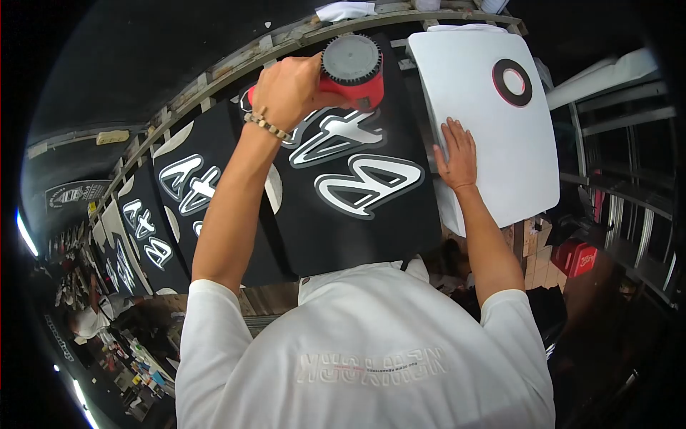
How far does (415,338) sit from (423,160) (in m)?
0.391

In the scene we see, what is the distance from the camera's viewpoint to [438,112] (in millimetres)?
457

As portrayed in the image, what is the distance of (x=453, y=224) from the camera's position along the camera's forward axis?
1.829ft

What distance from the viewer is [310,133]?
0.490m

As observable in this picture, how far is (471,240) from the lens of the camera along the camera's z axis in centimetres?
37.8

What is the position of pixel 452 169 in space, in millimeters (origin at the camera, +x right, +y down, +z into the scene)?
(217, -103, 450)

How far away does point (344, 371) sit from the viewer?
196mm

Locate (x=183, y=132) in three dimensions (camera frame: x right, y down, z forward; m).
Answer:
(-0.530, -0.254, 0.488)

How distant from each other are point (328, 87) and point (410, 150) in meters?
0.277

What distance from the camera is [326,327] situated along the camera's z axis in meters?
0.295

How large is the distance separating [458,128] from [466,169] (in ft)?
0.323

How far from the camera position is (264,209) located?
0.550 metres

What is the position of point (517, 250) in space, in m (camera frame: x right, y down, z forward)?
(1.226, 0.264, 1.310)

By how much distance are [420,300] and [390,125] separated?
37.8 centimetres

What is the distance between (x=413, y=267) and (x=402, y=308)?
26.5cm

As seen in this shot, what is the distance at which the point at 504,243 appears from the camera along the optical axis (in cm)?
31.3

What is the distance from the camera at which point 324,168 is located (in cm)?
51.8
